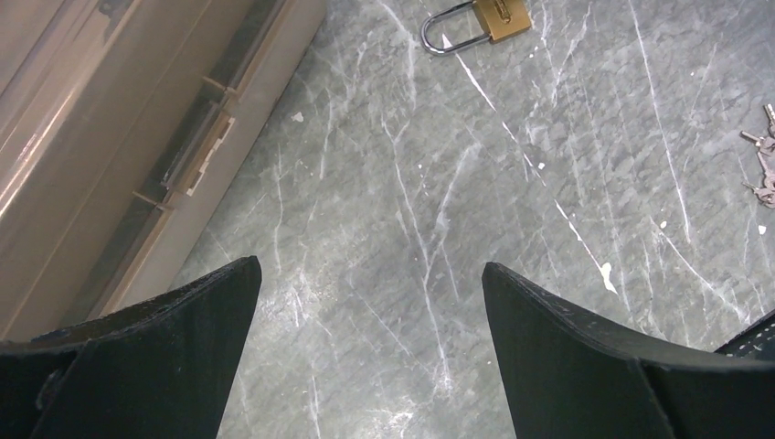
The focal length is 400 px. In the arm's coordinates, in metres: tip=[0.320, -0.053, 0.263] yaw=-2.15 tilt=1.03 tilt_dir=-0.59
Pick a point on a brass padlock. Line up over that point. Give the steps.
Brass padlock: pixel (499, 25)
Going straight down, the gripper lands at: (375, 275)
Gap right in the picture ≈ 0.129 m
Gap up in the picture ≈ 0.266 m
Picture right, in the arm's axes = (cos(yaw), sin(yaw)) = (cos(-2.15), sin(-2.15)) = (-0.547, -0.837)
Picture up, in the arm's axes = (-sin(yaw), cos(yaw)) = (0.837, -0.547)
Move = gap right × picture right + gap up × picture up = 0.129 × (-0.547, -0.837) + 0.266 × (0.837, -0.547) = (0.152, -0.253) m
Goal = tip + move = (0.320, -0.053) + (0.152, -0.253) = (0.472, -0.306) m
Distance to move = √(0.152² + (-0.253)²) = 0.295 m
Lined up already (within 0.02 m)? 0.295 ≥ 0.02, so no
